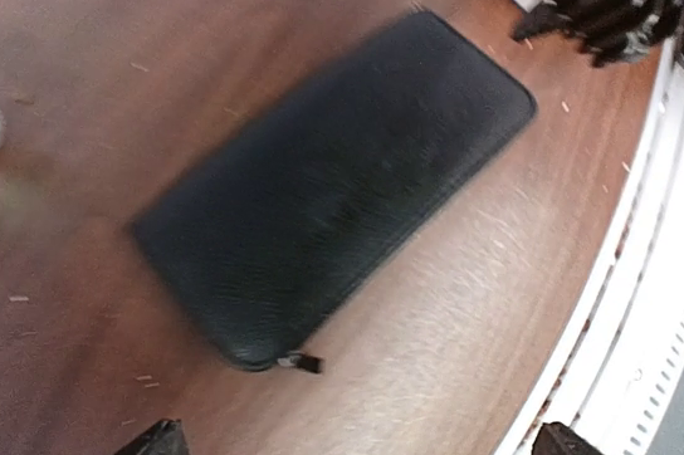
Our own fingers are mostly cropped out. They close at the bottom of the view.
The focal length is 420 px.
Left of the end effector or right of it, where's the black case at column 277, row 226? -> That's left.
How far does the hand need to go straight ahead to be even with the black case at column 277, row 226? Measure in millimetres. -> 110 millimetres forward.
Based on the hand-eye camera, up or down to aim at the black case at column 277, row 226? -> Move the hand up.
